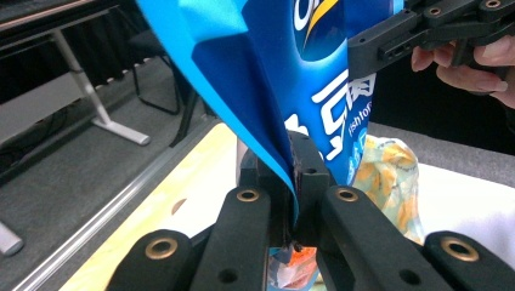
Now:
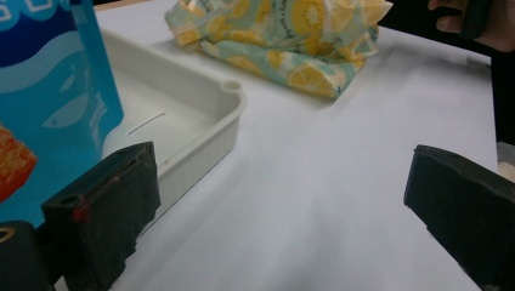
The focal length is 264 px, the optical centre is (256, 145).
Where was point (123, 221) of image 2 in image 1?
on the gripper
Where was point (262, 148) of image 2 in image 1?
out of view
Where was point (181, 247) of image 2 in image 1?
out of view
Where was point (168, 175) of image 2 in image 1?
out of view
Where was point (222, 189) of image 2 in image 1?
out of view
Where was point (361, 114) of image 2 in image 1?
out of view
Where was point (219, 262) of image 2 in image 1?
out of view
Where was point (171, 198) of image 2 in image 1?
out of view
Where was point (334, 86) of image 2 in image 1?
out of view
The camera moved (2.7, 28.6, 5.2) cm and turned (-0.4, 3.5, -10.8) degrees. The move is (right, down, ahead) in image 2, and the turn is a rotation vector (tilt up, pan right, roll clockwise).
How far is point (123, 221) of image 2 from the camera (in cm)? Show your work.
Match in image 1: it moves with the camera, so can't triangulate
Estimated depth ≈ 7.1 cm
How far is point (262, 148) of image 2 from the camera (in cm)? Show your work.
Match in image 1: out of view, so can't triangulate
Estimated depth ≈ 20.2 cm
